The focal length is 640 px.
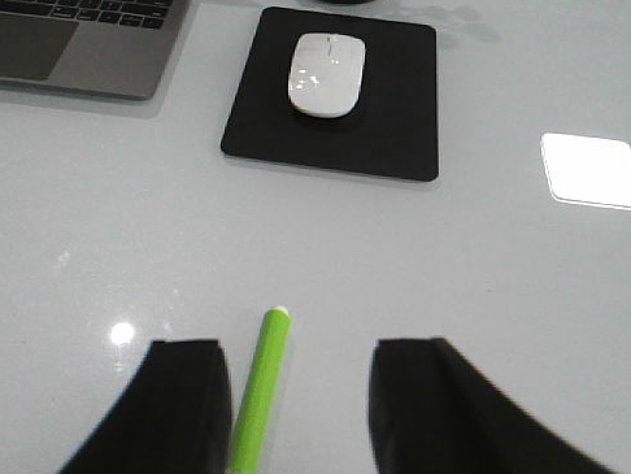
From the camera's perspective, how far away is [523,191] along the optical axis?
47.7 centimetres

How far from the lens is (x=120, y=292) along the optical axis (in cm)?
38.9

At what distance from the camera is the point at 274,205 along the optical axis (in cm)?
44.7

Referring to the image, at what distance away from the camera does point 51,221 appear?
16.50 inches

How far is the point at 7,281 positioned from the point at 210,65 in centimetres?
25.5

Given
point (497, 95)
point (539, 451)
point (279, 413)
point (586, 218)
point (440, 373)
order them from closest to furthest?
point (539, 451)
point (440, 373)
point (279, 413)
point (586, 218)
point (497, 95)

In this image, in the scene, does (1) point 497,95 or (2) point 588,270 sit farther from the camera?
(1) point 497,95

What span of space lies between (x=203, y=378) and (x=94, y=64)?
47.7 centimetres

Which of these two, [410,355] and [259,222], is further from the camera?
[259,222]

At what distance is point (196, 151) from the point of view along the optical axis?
0.474 meters

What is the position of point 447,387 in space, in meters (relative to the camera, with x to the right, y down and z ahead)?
(0.020, 0.023, 0.099)

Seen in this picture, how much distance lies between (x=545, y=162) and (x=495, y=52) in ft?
0.473

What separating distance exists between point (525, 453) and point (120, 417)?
5.3 cm

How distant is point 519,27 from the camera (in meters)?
0.621

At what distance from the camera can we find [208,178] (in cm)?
45.7

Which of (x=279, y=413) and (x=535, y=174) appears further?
(x=535, y=174)

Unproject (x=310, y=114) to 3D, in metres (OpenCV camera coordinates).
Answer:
(-0.004, -0.095, 0.495)

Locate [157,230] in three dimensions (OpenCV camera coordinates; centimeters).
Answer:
(-10.5, -0.4, 42.3)

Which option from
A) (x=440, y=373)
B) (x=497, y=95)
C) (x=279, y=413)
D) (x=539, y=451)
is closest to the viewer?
(x=539, y=451)

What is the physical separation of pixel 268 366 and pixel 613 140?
34.6 centimetres

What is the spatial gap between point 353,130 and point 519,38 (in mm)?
221

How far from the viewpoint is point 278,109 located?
509 millimetres

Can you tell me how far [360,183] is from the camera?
1.536 ft
